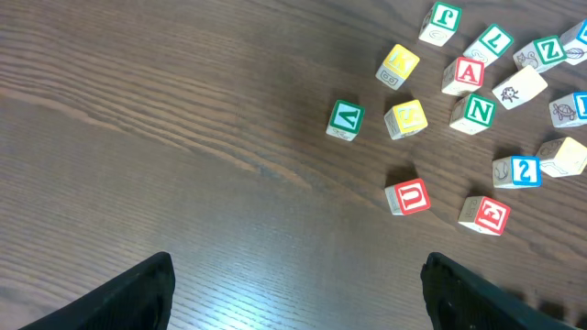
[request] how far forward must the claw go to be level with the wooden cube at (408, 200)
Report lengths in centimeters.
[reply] Around 17.5 centimetres.
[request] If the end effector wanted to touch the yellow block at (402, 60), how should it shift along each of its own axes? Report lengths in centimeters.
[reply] 11.2 centimetres right / 3.3 centimetres up / 25.8 centimetres forward.
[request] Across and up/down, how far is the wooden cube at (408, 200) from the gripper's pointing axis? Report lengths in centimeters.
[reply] 11.0 centimetres right / 8.6 centimetres down.
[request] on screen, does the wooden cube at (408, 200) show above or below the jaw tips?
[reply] Above.
